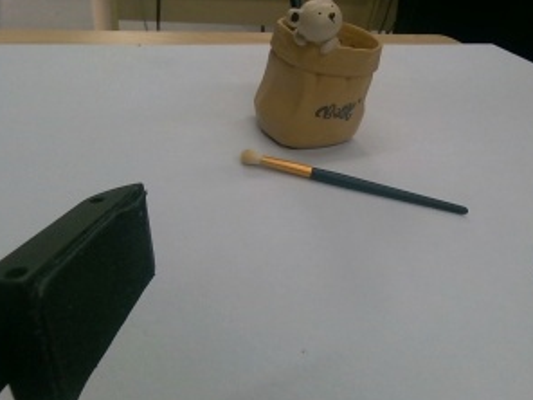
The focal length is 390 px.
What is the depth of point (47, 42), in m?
0.396
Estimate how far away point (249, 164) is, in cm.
26.3
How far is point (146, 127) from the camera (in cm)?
27.6
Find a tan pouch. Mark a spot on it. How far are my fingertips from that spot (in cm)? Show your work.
Where the fingertips would meet: at (338, 199), depth ≈ 11.2 cm
Tan pouch: at (316, 85), depth ≈ 26.0 cm
Forward = object depth - fingertip depth = 26.0 - 11.2 = 14.8 cm
Right of the fingertips ≈ -0.2 cm
Down from the fingertips ≈ -7.3 cm
Total distance = √(forward² + right² + down²) = √(14.8² + (-0.2)² + (-7.3)²) = 16.5 cm
